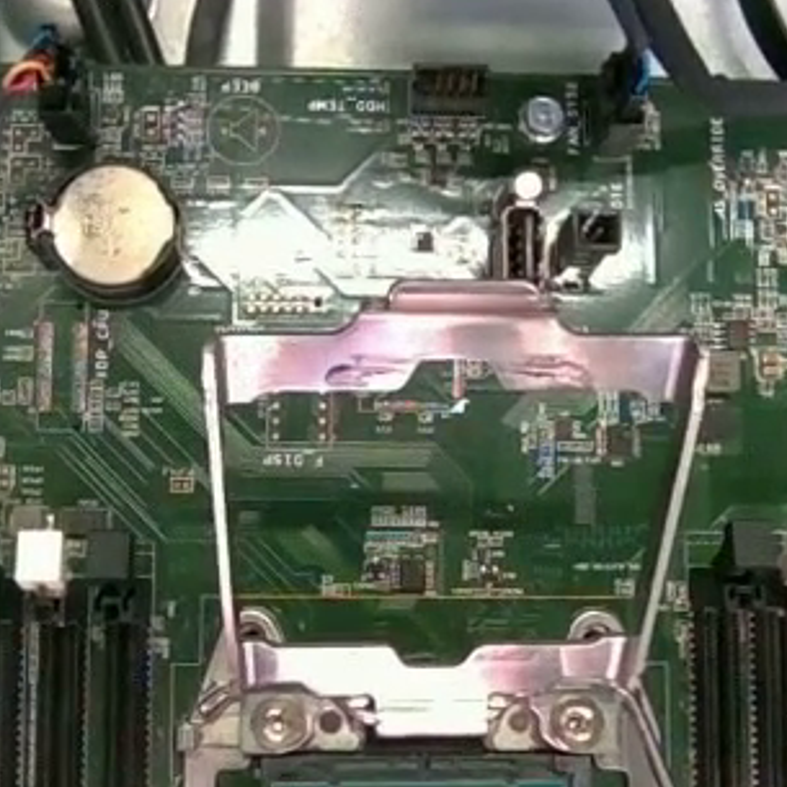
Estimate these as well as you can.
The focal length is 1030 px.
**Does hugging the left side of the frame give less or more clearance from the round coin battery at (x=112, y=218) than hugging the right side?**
less

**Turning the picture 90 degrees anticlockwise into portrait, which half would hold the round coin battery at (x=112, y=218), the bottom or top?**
bottom

